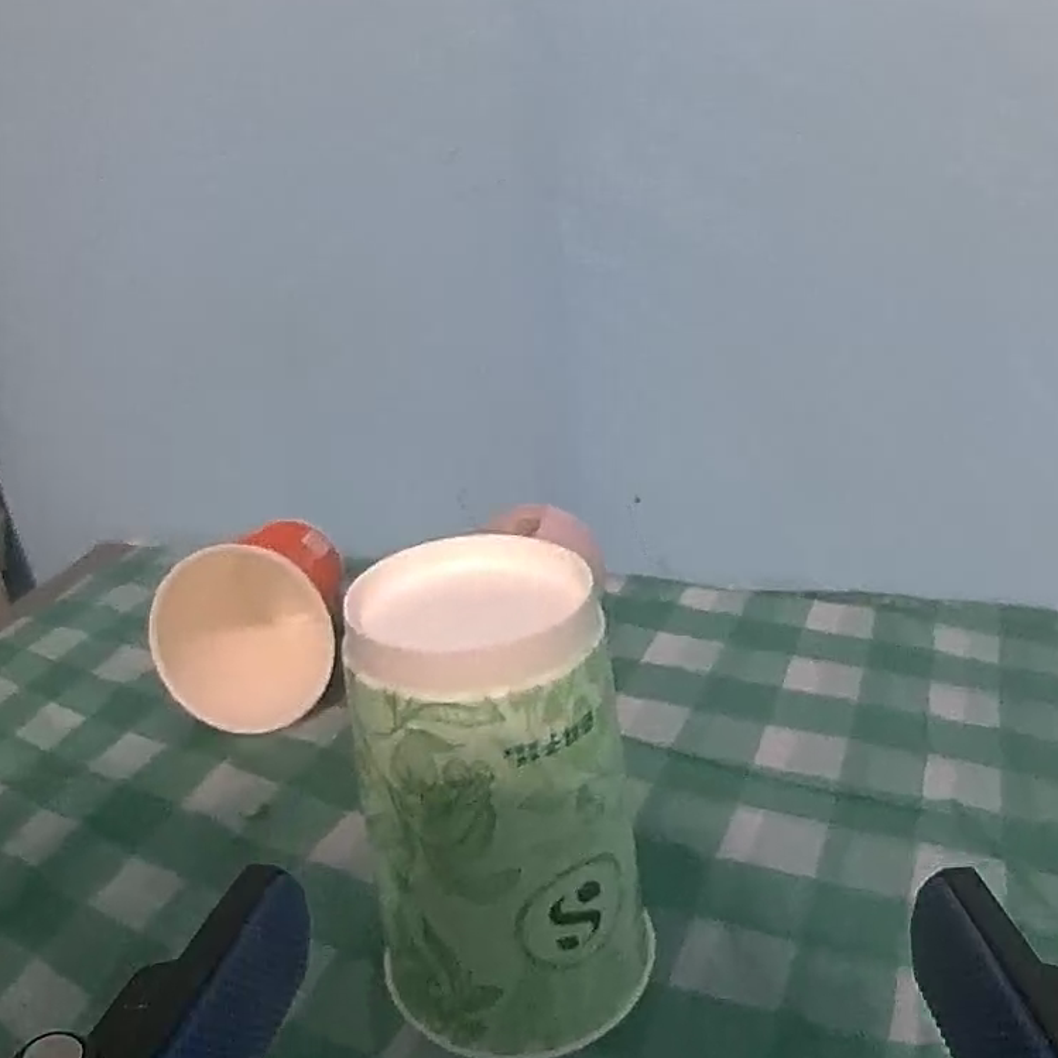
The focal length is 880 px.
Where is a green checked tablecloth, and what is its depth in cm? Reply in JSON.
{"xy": [931, 808], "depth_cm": 32.3}
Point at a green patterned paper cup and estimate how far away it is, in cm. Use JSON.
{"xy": [507, 822], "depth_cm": 19.6}
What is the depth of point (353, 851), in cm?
31.1
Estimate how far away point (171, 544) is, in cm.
57.9
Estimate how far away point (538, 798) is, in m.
0.197
